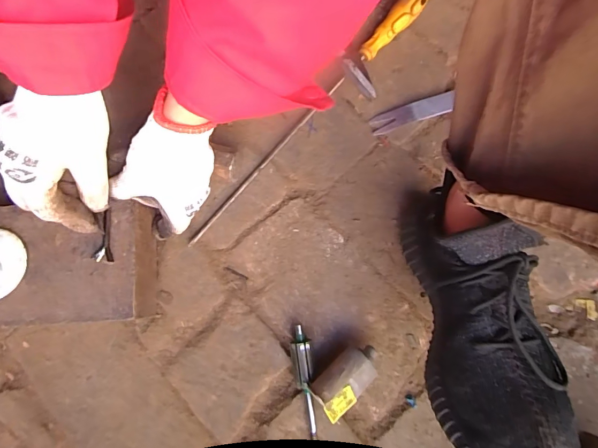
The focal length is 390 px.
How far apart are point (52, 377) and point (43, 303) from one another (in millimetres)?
96

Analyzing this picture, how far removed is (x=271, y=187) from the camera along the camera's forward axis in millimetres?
436

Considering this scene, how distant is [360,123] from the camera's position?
44.8 centimetres

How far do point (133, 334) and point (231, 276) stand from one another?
4.82 inches

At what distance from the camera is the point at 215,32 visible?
0.810 feet

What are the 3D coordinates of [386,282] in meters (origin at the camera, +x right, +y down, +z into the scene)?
(0.094, 0.063, 0.418)

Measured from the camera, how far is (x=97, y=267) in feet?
1.206

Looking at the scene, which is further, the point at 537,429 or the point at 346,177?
the point at 346,177

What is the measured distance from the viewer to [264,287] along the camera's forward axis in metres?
0.417

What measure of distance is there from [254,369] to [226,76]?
0.285 metres

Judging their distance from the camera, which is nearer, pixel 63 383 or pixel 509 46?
pixel 509 46

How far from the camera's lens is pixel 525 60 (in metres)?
0.216

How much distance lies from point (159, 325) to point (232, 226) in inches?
5.17

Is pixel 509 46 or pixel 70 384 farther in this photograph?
pixel 70 384

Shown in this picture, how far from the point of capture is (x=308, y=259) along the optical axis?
1.387 feet

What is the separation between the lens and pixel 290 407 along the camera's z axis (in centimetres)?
39.2

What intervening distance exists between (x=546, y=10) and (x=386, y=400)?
354 mm

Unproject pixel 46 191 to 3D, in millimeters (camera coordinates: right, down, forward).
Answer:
(-198, -26, 300)

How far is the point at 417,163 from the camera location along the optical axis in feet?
1.467

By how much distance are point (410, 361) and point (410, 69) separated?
0.332 meters

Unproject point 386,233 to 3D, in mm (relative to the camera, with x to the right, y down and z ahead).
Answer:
(96, 11, 429)

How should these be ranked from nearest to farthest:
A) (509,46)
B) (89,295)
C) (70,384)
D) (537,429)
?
1. (509,46)
2. (537,429)
3. (89,295)
4. (70,384)

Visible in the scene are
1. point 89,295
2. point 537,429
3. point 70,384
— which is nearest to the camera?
point 537,429
